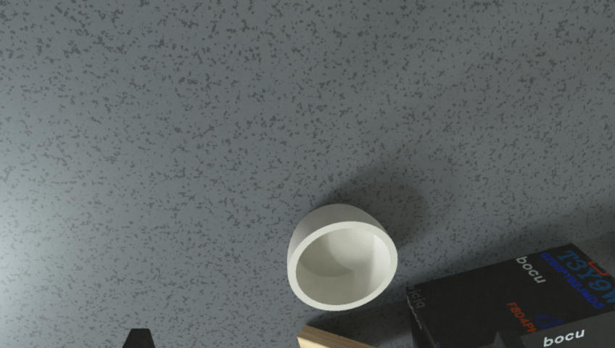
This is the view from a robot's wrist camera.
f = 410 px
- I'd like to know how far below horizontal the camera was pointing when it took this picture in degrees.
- 62°.
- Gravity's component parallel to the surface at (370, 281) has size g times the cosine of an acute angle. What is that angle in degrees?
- 5°.
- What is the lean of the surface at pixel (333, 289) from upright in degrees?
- 9°.
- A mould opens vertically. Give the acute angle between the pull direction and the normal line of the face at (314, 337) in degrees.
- 90°.
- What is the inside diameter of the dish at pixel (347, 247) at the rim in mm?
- 49 millimeters.
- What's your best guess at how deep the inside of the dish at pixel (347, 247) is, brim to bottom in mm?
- 19 millimeters.
